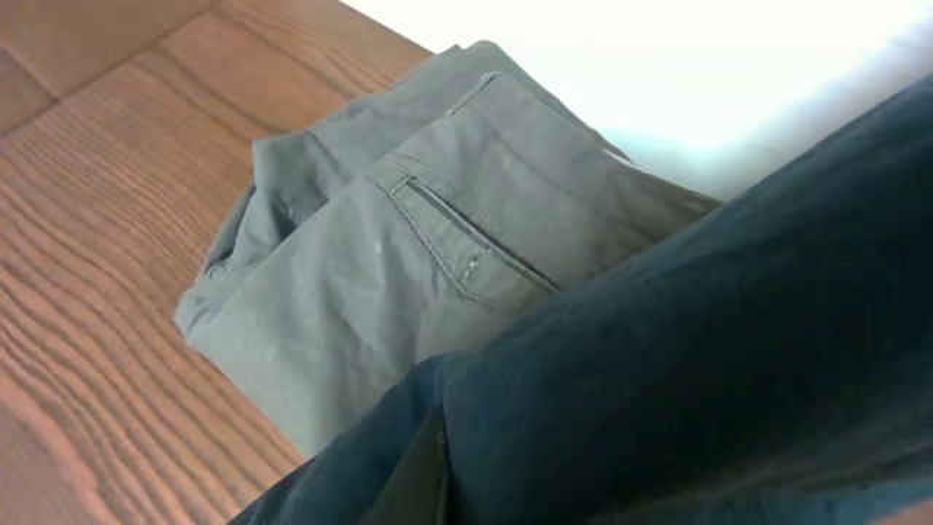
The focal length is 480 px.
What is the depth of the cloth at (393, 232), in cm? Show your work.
Physical span ~ 25.1 cm
Opposite edges: (200, 351), (578, 119)
Apparent span = sqrt((578 - 200)**2 + (351 - 119)**2) = 444 px
Distance from the camera = focal length * physical span / apparent span = 480 * 25.1 / 444 = 27.1 cm
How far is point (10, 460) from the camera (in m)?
0.238
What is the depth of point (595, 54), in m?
0.261
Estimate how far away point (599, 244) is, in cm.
26.2
